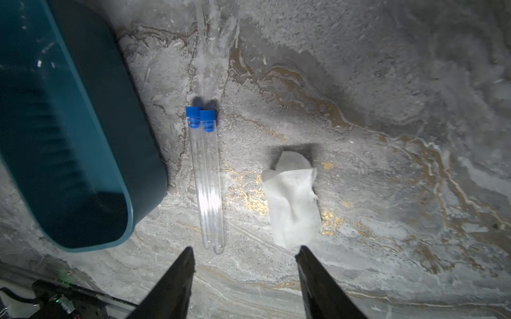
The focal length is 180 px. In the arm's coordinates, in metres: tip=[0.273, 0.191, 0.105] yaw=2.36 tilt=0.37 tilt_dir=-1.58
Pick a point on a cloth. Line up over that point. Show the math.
Cloth: pixel (293, 204)
Going straight down, the gripper lands at: (268, 201)
Gap right in the image ≈ 0.021 m
Gap up in the image ≈ -0.001 m
Image right, in the arm's axes = (cos(yaw), sin(yaw)) = (cos(2.36), sin(2.36)) = (-0.710, 0.704)
Image up, in the arm's axes = (-sin(yaw), cos(yaw)) = (-0.704, -0.710)
Move = gap right × image right + gap up × image up = 0.021 × (-0.710, 0.704) + (-0.001) × (-0.704, -0.710) = (-0.014, 0.015) m
Target = tip + move = (0.273, 0.191) + (-0.014, 0.015) = (0.259, 0.206) m
Length of the move = √((-0.014)² + 0.015²) = 0.021 m
Lined up already (within 0.02 m)? 0.021 ≥ 0.02, so no
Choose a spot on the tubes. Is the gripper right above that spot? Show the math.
Tubes: pixel (207, 179)
Going straight down, the gripper lands at: (268, 201)
Gap right in the image ≈ -0.075 m
Gap up in the image ≈ 0.003 m
Image right, in the arm's axes = (cos(yaw), sin(yaw)) = (cos(2.36), sin(2.36)) = (-0.710, 0.704)
Image up, in the arm's axes = (-sin(yaw), cos(yaw)) = (-0.704, -0.710)
Move = gap right × image right + gap up × image up = -0.075 × (-0.710, 0.704) + 0.003 × (-0.704, -0.710) = (0.051, -0.055) m
Target = tip + move = (0.273, 0.191) + (0.051, -0.055) = (0.324, 0.136) m
Length of the move = √(0.051² + (-0.055)²) = 0.075 m
Lined up (within 0.02 m)? 0.075 ≥ 0.02, so no
